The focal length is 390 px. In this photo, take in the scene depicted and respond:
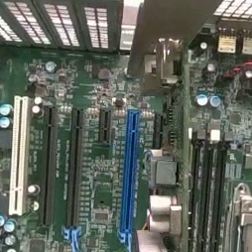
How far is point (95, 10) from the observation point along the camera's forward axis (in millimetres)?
210

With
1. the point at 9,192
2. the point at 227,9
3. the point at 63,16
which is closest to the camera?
the point at 63,16

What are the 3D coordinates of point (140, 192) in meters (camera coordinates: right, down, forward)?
(0.011, 0.050, 0.291)

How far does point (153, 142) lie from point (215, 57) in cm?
8.0

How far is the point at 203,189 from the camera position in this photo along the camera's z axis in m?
0.293

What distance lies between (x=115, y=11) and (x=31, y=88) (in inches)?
4.42

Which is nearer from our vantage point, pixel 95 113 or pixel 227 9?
pixel 227 9

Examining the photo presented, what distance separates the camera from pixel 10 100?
0.966ft

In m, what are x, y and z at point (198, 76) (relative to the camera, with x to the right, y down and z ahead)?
(0.055, -0.037, 0.300)

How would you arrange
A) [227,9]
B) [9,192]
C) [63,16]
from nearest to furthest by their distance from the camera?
[63,16]
[227,9]
[9,192]

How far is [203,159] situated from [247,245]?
0.075 metres

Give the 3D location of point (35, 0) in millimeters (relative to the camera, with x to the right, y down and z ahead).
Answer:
(-45, -61, 200)

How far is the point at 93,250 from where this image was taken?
290 millimetres

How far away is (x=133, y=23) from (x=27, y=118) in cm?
10.7

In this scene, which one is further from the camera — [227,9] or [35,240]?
[35,240]

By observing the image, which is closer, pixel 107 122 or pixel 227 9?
pixel 227 9

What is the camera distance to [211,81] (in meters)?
0.300

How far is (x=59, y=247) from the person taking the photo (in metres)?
0.288

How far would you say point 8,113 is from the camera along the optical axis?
28.6cm

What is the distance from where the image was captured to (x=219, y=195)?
0.292 meters

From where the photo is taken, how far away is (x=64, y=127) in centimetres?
29.5

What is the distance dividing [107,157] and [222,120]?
3.61 inches

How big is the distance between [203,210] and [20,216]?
138 mm
